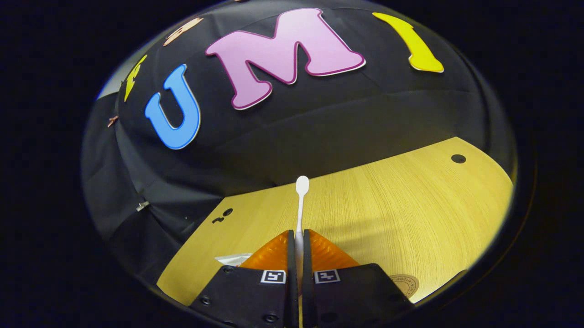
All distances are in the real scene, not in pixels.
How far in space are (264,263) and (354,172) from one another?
1.305 ft

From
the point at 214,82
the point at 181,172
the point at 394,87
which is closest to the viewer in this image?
the point at 394,87

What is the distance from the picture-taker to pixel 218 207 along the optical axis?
0.57 m

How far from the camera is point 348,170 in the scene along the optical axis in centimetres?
43.7

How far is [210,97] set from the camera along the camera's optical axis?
337 millimetres

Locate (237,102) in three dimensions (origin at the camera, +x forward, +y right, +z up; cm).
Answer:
(34.3, -15.4, 20.5)

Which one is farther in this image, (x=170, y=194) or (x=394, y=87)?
(x=170, y=194)

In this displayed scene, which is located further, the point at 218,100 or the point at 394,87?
the point at 218,100

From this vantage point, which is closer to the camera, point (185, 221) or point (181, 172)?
point (181, 172)

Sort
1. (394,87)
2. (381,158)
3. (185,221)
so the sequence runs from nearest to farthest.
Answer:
(394,87) < (381,158) < (185,221)

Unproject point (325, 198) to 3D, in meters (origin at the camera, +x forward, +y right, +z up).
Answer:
(0.369, 0.085, -0.091)

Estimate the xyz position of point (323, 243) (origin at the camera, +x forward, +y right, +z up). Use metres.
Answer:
(0.107, 0.026, -0.073)

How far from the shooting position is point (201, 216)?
0.60 metres

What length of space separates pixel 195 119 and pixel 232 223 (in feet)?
1.35

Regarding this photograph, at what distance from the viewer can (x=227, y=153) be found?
1.505ft

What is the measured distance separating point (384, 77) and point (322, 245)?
1.362ft

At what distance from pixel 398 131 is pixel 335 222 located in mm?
330

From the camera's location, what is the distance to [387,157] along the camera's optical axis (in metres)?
0.39

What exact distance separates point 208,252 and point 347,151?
1.809ft

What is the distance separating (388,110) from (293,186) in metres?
0.40

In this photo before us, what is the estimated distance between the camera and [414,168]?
291mm

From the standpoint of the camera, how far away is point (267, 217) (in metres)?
0.39

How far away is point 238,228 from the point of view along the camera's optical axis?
388 mm
